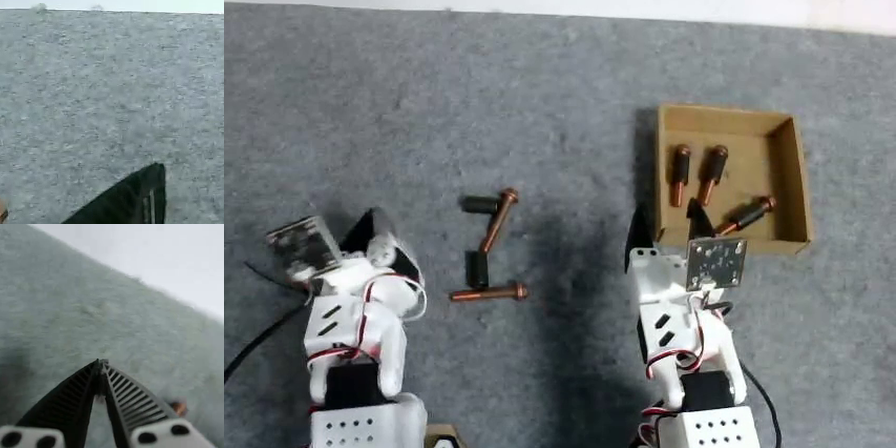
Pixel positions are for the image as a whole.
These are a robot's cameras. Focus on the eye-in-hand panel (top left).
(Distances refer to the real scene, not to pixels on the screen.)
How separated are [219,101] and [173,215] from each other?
110mm

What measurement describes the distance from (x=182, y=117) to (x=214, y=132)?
1.11 inches

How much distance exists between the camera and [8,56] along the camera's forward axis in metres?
0.430

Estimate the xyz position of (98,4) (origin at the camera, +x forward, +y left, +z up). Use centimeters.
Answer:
(48.2, 1.4, 11.3)

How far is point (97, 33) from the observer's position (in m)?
0.444

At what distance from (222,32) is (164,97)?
0.374ft

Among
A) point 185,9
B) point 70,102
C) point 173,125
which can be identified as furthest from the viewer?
point 185,9

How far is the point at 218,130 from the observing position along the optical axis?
0.302m

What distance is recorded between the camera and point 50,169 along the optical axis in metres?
0.300

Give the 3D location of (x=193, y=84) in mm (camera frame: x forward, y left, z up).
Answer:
(351, -63, 22)

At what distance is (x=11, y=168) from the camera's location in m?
0.307

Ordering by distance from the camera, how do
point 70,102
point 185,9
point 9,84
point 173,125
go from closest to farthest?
point 173,125 < point 70,102 < point 9,84 < point 185,9

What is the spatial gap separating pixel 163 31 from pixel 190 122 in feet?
0.466

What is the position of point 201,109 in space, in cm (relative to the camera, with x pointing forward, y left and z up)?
(32.4, -6.4, 0.2)

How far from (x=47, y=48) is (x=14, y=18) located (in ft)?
0.262

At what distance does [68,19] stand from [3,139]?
183 millimetres

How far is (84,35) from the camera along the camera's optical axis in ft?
1.456

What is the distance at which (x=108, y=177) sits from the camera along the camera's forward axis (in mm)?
285

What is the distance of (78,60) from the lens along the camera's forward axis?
16.05 inches

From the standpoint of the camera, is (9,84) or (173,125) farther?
(9,84)

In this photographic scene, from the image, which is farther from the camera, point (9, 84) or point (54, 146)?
point (9, 84)

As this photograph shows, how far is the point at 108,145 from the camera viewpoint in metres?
0.310
